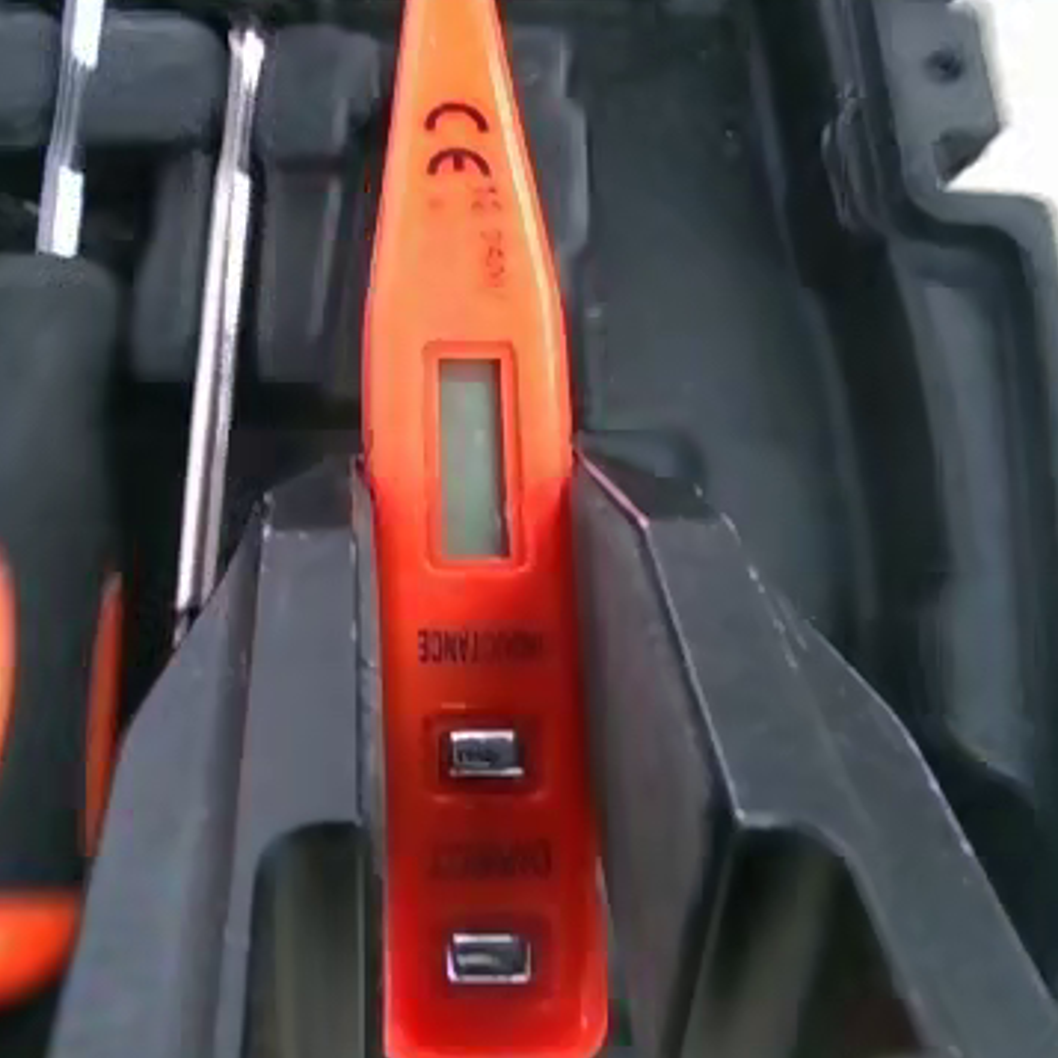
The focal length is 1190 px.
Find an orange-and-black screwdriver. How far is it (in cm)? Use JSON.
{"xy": [493, 857], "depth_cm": 8.6}
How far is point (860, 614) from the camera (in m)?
0.141
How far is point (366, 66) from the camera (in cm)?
15.2
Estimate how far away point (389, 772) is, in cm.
8.7
